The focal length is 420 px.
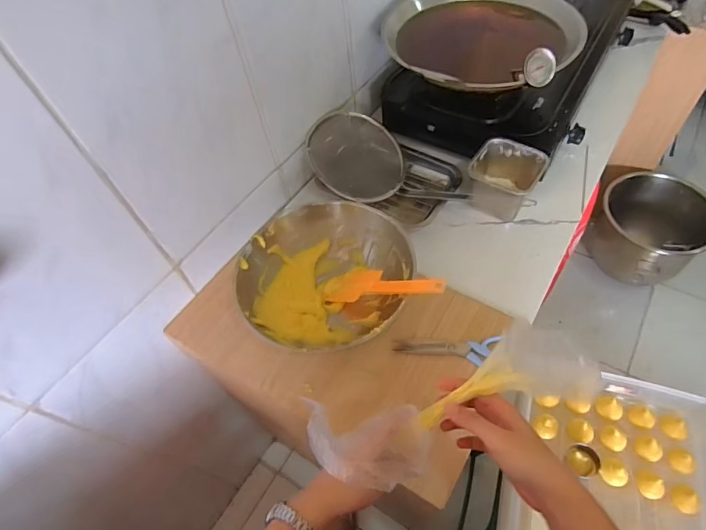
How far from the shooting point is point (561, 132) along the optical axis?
78.2 cm

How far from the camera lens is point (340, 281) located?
0.680 m

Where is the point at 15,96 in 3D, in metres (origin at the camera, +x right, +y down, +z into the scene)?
(-0.318, -0.158, 0.436)

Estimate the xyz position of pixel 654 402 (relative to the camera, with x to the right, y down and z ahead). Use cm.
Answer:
(51.5, 23.5, 66.8)

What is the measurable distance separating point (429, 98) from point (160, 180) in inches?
20.67

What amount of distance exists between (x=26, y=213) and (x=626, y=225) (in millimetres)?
1635

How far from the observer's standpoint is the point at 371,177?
0.853 meters

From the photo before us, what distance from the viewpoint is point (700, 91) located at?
111.7 cm

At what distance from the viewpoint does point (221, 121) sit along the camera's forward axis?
0.621 meters

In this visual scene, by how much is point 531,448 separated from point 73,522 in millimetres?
840

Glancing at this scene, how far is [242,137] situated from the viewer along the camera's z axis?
665 millimetres

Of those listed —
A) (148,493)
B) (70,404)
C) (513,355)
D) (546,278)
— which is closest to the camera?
(513,355)

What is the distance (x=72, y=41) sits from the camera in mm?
432

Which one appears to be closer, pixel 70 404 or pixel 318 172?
pixel 70 404

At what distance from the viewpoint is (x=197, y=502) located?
107.9 centimetres

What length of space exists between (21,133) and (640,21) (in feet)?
4.283

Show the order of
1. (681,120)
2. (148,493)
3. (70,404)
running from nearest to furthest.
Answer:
(70,404) < (148,493) < (681,120)

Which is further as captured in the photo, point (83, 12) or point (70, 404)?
point (70, 404)

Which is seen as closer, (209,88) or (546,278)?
(209,88)

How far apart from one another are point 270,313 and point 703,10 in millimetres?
1273

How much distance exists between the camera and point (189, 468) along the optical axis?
3.330 ft

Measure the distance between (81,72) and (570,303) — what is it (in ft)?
4.756

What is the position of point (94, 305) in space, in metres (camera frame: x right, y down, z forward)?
(-0.337, 0.055, 0.581)
